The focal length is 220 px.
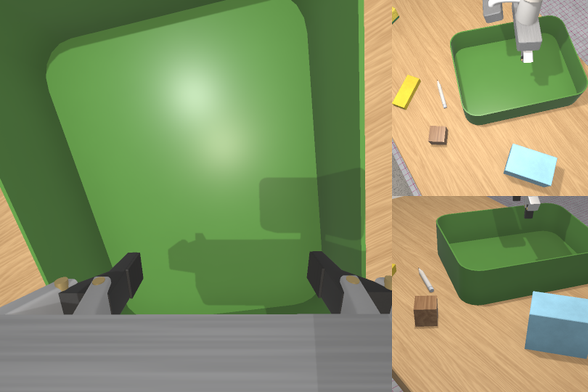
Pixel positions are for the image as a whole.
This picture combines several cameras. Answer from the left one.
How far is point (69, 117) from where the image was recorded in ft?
0.714

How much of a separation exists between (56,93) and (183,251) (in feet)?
0.628

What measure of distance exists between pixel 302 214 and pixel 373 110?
11.1cm

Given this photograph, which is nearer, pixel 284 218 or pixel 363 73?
pixel 363 73

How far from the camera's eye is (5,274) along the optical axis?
286 mm

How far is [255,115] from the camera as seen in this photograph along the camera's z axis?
7.49 inches

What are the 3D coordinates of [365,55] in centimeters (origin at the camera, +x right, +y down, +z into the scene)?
(14.1, -11.7, 16.6)

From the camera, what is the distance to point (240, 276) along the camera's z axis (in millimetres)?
237

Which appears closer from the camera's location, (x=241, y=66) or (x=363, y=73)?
(x=363, y=73)

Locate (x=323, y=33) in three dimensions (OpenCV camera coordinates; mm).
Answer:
(88, -112, 140)

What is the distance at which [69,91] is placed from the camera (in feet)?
0.693

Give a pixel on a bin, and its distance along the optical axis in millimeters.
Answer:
(176, 141), 208 millimeters

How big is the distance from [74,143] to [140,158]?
64mm

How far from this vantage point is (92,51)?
199 mm

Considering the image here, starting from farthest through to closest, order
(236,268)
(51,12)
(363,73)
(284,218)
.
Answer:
1. (236,268)
2. (284,218)
3. (51,12)
4. (363,73)

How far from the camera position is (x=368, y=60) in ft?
0.547

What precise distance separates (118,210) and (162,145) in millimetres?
83

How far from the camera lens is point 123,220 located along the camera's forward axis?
0.239 m
